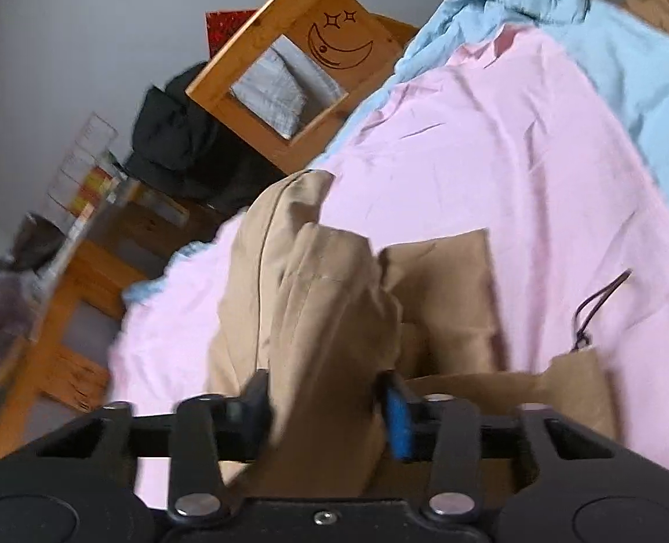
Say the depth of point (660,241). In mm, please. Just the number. 234
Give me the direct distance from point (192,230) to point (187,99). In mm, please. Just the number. 442
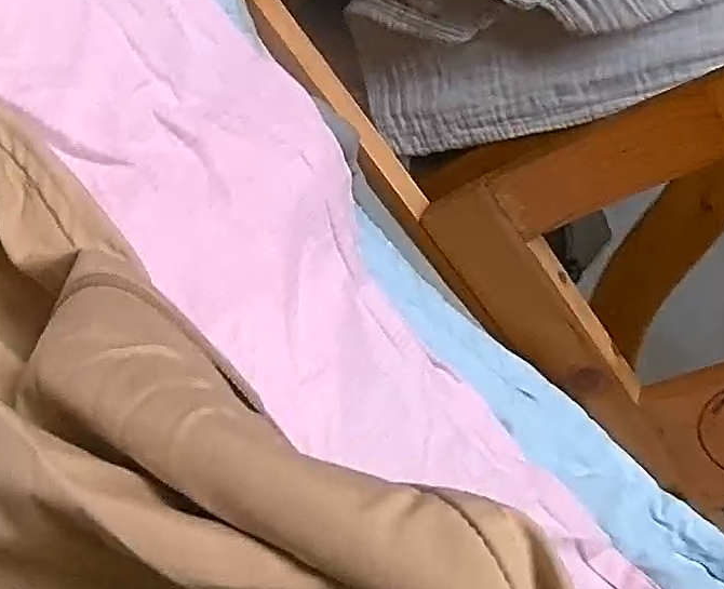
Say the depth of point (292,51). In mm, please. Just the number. 462
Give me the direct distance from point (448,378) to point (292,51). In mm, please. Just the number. 212
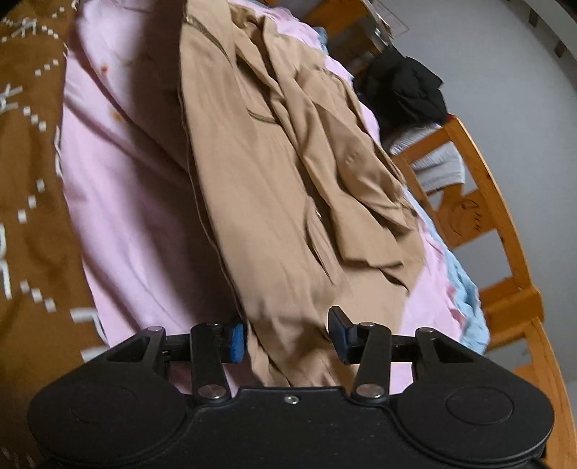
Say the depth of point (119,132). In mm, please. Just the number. 148
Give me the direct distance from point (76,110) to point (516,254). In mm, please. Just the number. 885
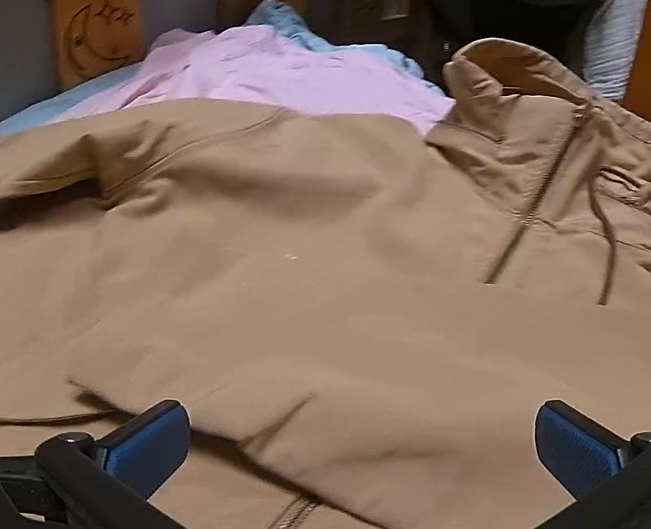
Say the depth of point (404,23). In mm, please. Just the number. 1095
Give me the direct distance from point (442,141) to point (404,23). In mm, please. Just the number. 756
